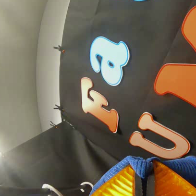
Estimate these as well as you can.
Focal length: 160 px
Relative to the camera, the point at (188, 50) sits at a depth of 41.5 centimeters.
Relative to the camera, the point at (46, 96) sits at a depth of 149.2 centimeters.
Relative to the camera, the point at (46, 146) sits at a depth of 115.6 centimeters.
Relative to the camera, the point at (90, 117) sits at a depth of 102.7 centimeters.
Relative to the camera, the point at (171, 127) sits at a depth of 58.4 centimeters.
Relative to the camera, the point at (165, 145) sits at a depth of 65.6 centimeters.
